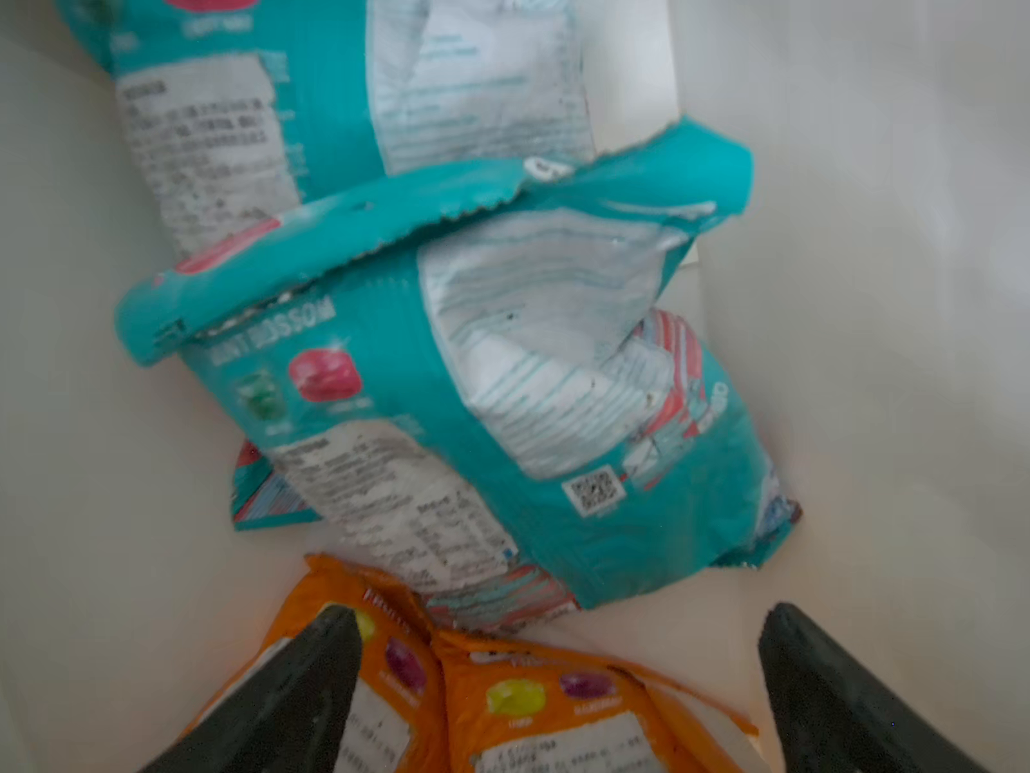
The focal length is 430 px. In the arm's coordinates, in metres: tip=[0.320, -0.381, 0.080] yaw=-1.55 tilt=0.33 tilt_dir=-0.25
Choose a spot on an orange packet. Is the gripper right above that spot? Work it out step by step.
Orange packet: at (393, 739)
Spot straight below the gripper: (546, 571)
Offset right in the image ≈ -0.044 m
Offset up in the image ≈ -0.046 m
Image right, in the arm's axes = (cos(yaw), sin(yaw)) = (cos(-1.55), sin(-1.55)) = (0.021, -1.000)
Image up, in the arm's axes = (-sin(yaw), cos(yaw)) = (1.000, 0.021)
Move = offset right × image right + offset up × image up = -0.044 × (0.021, -1.000) + (-0.046) × (1.000, 0.021) = (-0.047, 0.043) m
Goal = tip + move = (0.320, -0.381) + (-0.047, 0.043) = (0.273, -0.338) m
Distance to move = √((-0.047)² + 0.043²) = 0.064 m
Lined up (within 0.02 m)? 0.064 ≥ 0.02, so no
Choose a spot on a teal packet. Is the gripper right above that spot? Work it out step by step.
Teal packet: at (282, 100)
Spot straight below the gripper: (546, 571)
Offset right in the image ≈ -0.053 m
Offset up in the image ≈ 0.103 m
Image right, in the arm's axes = (cos(yaw), sin(yaw)) = (cos(-1.55), sin(-1.55)) = (0.021, -1.000)
Image up, in the arm's axes = (-sin(yaw), cos(yaw)) = (1.000, 0.021)
Move = offset right × image right + offset up × image up = -0.053 × (0.021, -1.000) + 0.103 × (1.000, 0.021) = (0.102, 0.055) m
Goal = tip + move = (0.320, -0.381) + (0.102, 0.055) = (0.422, -0.326) m
Distance to move = √(0.102² + 0.055²) = 0.116 m
Lined up (within 0.02 m)? 0.116 ≥ 0.02, so no
